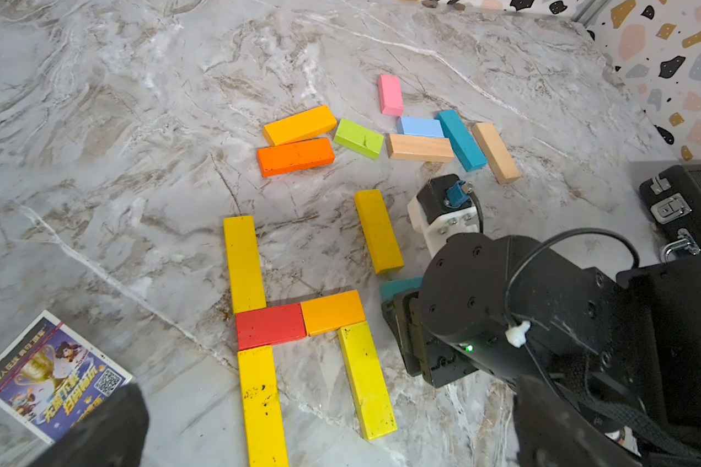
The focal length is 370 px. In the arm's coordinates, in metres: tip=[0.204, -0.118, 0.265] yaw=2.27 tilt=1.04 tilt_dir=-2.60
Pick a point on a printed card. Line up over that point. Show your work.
Printed card: at (54, 379)
Spot straight below the gripper: (248, 422)
Error right in the picture ≈ -0.146 m
Error up in the picture ≈ 0.026 m
Picture right, in the arm's axes = (cos(yaw), sin(yaw)) = (cos(2.27), sin(2.27)) = (-0.644, 0.765)
Picture up, in the arm's axes = (-sin(yaw), cos(yaw)) = (-0.765, -0.644)
Move = error right · picture right + error up · picture up = -0.146 · (-0.644, 0.765) + 0.026 · (-0.765, -0.644) = (0.074, -0.128) m
New position = tip + move = (0.204, -0.118) + (0.074, -0.128) = (0.278, -0.246) m
Length of the move = √(0.074² + (-0.128)²) = 0.148 m
Lined up to begin with (within 0.02 m)? 0.148 ≥ 0.02, so no
